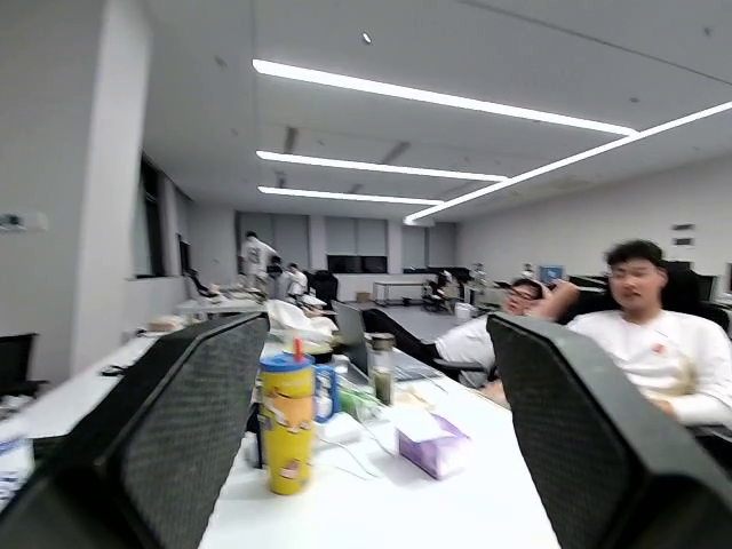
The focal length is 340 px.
### What depth does the camera see the spot at [269, 438] at? I need it in centimetres. No need to be exact. Answer in JSON.
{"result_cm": 53}

### What depth does the camera see the spot at [652, 318] at? I need it in centimetres. No need to be exact. Answer in JSON.
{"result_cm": 122}

### What depth does the camera see the spot at [391, 439] at? I need it in centimetres. No need to be exact. Answer in JSON.
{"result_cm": 71}

### What depth does the camera see the spot at [452, 478] at? I need it in centimetres. No need to be exact. Answer in JSON.
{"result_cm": 57}

### What depth does the camera see the spot at [414, 506] at? I need it in centimetres. No need to be exact. Answer in JSON.
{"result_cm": 51}

### What depth does the camera see the spot at [375, 431] at? I need it in centimetres. No need to be exact. Answer in JSON.
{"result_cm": 74}

### please estimate depth for the spot at [293, 467]
I need it in centimetres. No need to be exact. Answer in JSON.
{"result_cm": 54}

